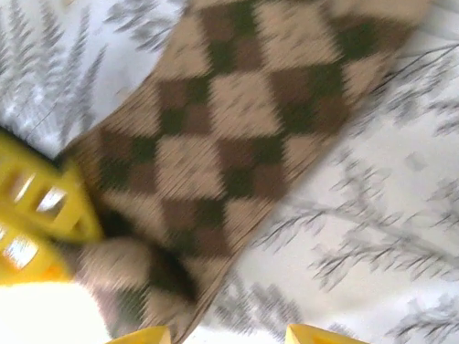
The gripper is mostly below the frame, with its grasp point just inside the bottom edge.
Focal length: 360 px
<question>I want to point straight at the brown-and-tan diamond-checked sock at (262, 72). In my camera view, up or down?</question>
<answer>up</answer>
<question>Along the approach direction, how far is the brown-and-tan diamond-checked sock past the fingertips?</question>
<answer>2.5 in</answer>
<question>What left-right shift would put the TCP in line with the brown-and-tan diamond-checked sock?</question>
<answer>0.5 in right</answer>
